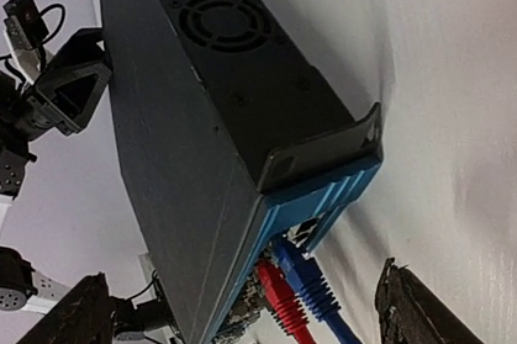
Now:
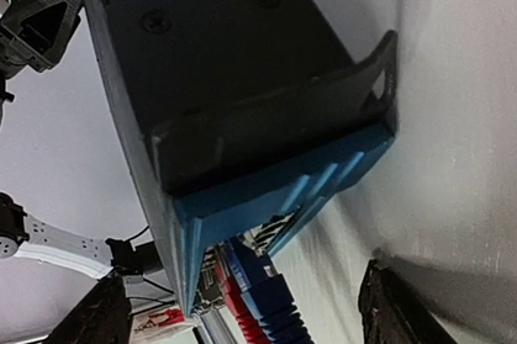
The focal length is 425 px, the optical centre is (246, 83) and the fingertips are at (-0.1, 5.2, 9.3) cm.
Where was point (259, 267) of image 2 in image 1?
[299, 254]
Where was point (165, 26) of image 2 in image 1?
[246, 101]
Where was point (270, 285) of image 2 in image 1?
[307, 264]
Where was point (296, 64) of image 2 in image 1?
[323, 123]
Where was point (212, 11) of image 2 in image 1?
[272, 92]
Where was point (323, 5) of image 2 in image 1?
[335, 87]
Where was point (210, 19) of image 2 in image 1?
[271, 97]
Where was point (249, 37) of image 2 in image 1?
[295, 108]
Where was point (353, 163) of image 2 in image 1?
[359, 177]
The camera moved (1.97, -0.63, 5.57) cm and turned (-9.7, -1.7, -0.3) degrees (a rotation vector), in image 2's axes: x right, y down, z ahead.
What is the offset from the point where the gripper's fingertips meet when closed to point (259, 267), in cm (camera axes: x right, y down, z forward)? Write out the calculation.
In image 1: (299, 254)
Lens distortion: noticeable, but triangulation still works here
Without the rotation = (299, 254) rotated by (9.7, 1.7, 0.3) degrees = (308, 176)
Parallax in y = 176 - 267 = -91 px
Pixels from centre = 176 - 83 = 93 px
Depth = (focal length * move down - pixels from centre * move ahead) / parallax = (425 * (-0.63) - 93 * 5.57) / (-91) = (-267.75 - 518.01) / (-91) = -785.76 / (-91) = 8.6 cm
Right of the camera: about 0.3 cm
Down from the camera: about 4.0 cm
From the fingertips = (right, down, depth) - fingertips = (0.3, 4.0, 8.6) - (-0.1, 5.2, 9.3) = (0.4, -1.2, -0.7) cm
Would the fingertips close on that exact spot? maybe
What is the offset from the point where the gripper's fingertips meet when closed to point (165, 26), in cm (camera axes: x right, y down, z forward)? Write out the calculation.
In image 1: (246, 101)
Lens distortion: small
Without the rotation = (246, 101) rotated by (9.7, 1.7, 0.3) degrees = (259, 29)
Parallax in x = 259 - 165 = 94 px
Pixels from centre = 259 - 246 = 13 px
Depth = (focal length * move right - pixels from centre * move ahead) / parallax = (425 * 1.97 - 13 * 5.57) / 94 = (837.25 - 72.41) / 94 = 764.84 / 94 = 8.1 cm
Right of the camera = (x - centre x) * depth / focal length = (165 - 246) * 8.1 / 425 = -1.5 cm
Down from the camera = (y - centre y) * depth / focal length = (26 - 83) * 8.1 / 425 = -1.1 cm
From the fingertips = (right, down, depth) - fingertips = (-1.5, -1.1, 8.1) - (-0.1, 5.2, 9.3) = (-1.4, -6.3, -1.2) cm
Would the fingertips close on that exact spot? no
